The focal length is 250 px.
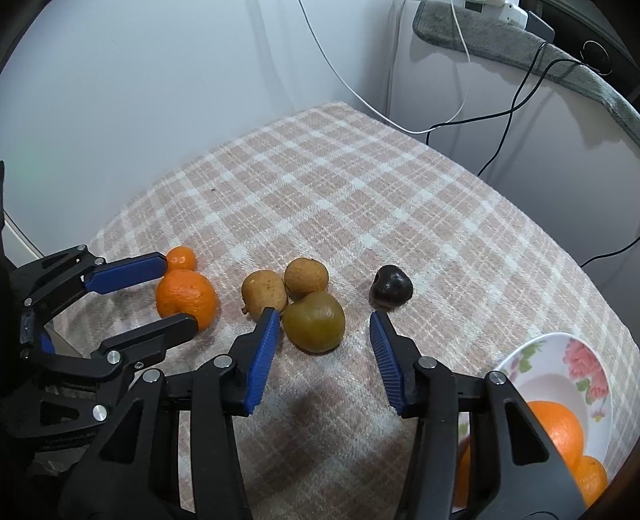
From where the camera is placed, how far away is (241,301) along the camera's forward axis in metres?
0.148

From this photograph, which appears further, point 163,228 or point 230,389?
point 163,228

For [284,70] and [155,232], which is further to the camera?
[284,70]

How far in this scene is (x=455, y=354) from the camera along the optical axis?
12.5 centimetres

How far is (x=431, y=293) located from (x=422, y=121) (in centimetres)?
37.1

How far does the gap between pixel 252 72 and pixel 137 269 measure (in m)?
0.249

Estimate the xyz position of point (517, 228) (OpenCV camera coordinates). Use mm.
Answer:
(183, -23, 178)

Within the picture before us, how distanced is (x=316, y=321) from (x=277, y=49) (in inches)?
11.99

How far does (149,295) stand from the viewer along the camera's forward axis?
0.150 m

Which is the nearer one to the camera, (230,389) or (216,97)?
(230,389)

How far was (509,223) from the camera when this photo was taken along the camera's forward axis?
0.592ft

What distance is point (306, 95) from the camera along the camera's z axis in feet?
0.983

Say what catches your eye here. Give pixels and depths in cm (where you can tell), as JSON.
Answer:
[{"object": "flowered plate", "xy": [560, 343]}, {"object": "green fruit", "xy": [315, 324], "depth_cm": 11.9}, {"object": "dark fruit", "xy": [390, 286], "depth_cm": 13.6}]

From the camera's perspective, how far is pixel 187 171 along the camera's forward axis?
23.5 cm

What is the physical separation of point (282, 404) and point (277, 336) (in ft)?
0.138

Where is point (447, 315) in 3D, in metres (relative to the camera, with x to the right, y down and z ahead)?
(0.080, 0.040, 0.139)

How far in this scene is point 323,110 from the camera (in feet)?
0.980

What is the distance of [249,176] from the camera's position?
222 mm
